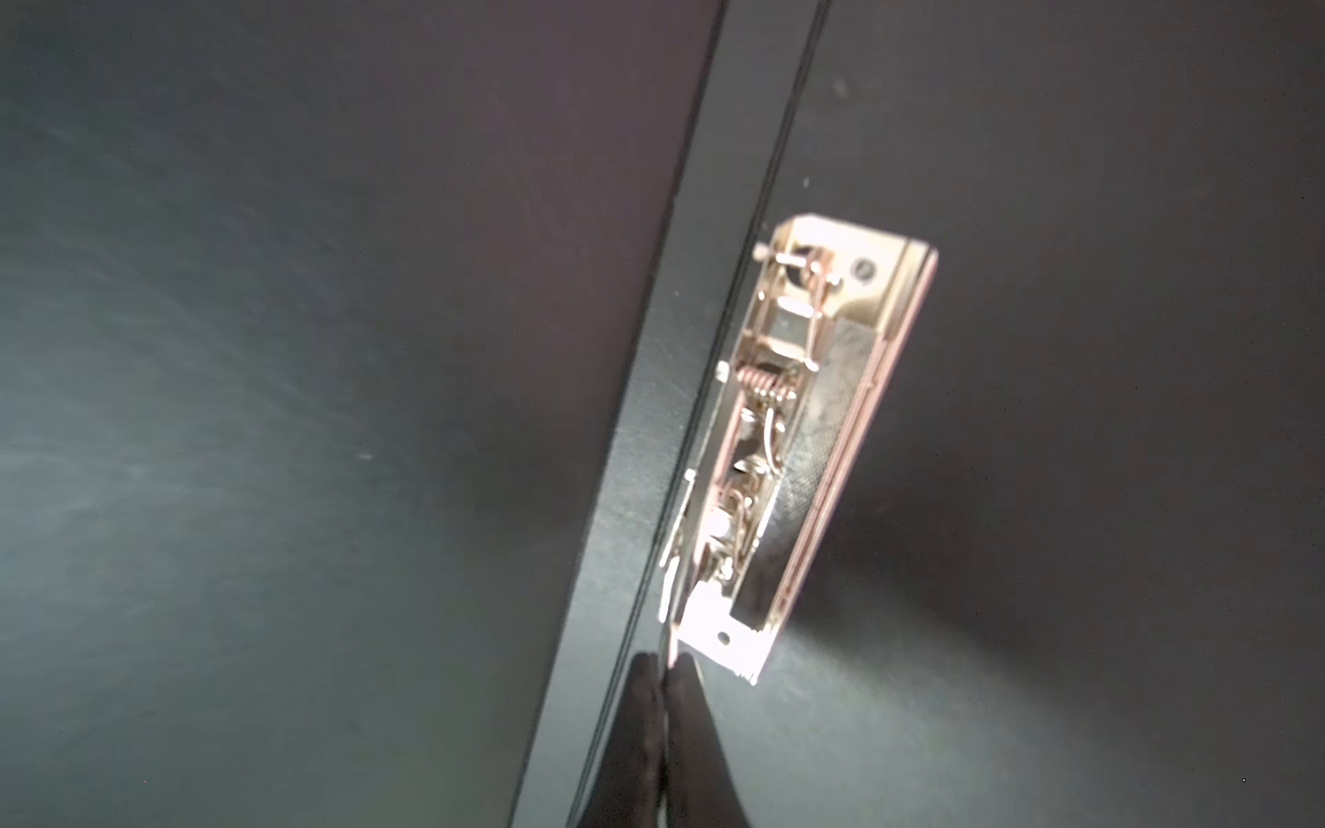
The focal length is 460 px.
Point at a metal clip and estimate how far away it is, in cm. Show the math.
Location: (844, 277)
Edges: (683, 643), (858, 226)
Size in the image = √((858 - 683)² + (643 - 226)²) = 452 px
Real size ≈ 9.4 cm
Depth = focal length · real size / size in the image = 460 · 9.4 / 452 = 9.6 cm
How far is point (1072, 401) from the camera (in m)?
0.08
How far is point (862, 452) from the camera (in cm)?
9.6
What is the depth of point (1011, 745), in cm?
9.4
